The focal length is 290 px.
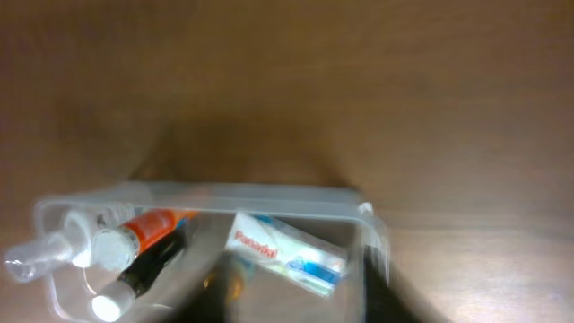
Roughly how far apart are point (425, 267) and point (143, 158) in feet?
1.148

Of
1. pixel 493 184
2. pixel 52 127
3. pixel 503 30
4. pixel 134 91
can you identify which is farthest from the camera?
pixel 52 127

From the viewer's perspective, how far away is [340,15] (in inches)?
11.27

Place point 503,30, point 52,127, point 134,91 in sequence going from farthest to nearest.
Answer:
1. point 52,127
2. point 134,91
3. point 503,30

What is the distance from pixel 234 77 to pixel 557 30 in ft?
0.986

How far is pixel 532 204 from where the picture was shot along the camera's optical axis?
0.279 metres

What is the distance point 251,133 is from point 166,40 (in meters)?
0.143

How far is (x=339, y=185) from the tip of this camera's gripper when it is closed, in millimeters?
228

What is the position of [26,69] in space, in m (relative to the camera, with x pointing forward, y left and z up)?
(0.372, 0.333, 0.118)

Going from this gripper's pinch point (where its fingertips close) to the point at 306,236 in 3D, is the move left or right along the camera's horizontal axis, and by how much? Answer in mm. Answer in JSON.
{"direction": "right", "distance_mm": 24}

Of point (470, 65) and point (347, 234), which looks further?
point (347, 234)

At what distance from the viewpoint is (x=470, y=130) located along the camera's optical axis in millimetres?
279

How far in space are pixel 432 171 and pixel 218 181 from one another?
0.234m

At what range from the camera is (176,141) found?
34.6 centimetres

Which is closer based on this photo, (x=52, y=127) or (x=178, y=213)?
(x=178, y=213)

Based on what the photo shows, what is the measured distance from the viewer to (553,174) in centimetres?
27.1

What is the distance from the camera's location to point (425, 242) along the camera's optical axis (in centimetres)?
30.7

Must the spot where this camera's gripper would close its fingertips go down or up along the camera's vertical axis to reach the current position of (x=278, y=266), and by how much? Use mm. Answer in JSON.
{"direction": "down", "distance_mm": 79}

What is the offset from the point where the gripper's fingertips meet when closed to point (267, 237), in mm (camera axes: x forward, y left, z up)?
(211, 17, -46)

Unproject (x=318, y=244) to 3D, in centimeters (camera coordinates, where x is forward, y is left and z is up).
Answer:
(31.3, -3.7, -9.0)

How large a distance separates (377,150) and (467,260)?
0.150 meters

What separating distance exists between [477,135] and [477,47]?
82 mm

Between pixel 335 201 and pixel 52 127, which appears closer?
pixel 335 201

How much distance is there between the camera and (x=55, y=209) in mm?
395

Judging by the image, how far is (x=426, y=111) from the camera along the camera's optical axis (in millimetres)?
285

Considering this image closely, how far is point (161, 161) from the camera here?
0.355 metres

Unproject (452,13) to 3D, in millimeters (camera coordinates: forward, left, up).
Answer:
(266, -155, 135)
